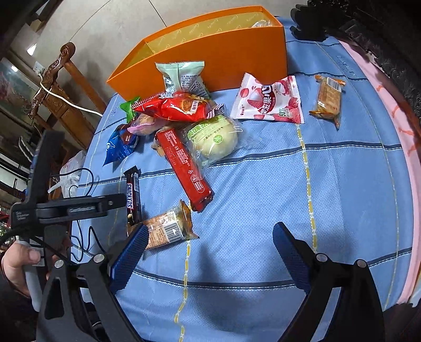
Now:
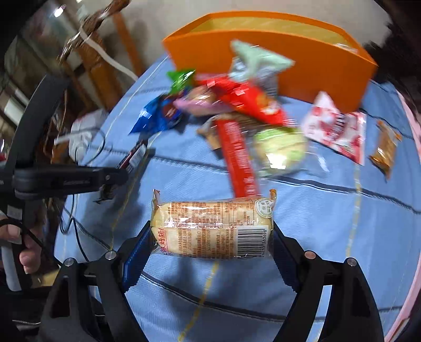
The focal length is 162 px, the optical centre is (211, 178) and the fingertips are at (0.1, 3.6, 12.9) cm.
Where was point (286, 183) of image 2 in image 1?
[226, 164]
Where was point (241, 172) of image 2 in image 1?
[184, 167]
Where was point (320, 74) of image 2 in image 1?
[240, 59]
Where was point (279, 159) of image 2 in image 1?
[209, 146]
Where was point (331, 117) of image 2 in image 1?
[258, 92]
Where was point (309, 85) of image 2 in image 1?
[234, 72]
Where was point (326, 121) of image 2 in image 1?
[253, 98]
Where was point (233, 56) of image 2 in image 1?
[162, 75]
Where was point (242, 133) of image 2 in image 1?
[179, 136]
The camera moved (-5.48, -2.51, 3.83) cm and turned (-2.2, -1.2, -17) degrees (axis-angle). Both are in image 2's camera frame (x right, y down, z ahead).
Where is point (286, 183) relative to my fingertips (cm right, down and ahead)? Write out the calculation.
Match in image 1: (226, 164)
Lens distortion: too large to triangulate
Estimated depth ≈ 17.6 cm
Right of the camera ≈ 8.8 cm
Down from the camera ≈ 0.5 cm
Offset = (right, down, depth) - fingertips = (8.8, 0.5, 17.6) - (0.1, 3.6, 12.9) = (8.7, -3.1, 4.7) cm
Between the fingers? no
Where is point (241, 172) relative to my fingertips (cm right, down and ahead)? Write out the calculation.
Match in image 1: (184, 167)
Lens distortion: small
Corrected for the turn = (184, 167) rotated by (2.2, 1.2, 17) degrees = (193, 154)
Disparity in x = 193 - 241 = -48 px
Pixels from centre = 193 - 211 = -18 px
Depth = (focal length × move right - pixels from centre × move ahead) / disparity = (162 × (-5.48) - (-18) × 3.83) / (-48) = (-887.76 - (-68.94)) / (-48) = -818.82 / (-48) = 17.1 cm
Right of the camera = (x - centre x) × depth / focal length = (241 - 211) × 17.1 / 162 = 3.2 cm
Down from the camera = (y - centre y) × depth / focal length = (172 - 178) × 17.1 / 162 = -0.6 cm
Offset = (right, down, depth) - fingertips = (3.2, -0.6, 17.1) - (0.1, 3.6, 12.9) = (3.1, -4.2, 4.2) cm
Between the fingers? no
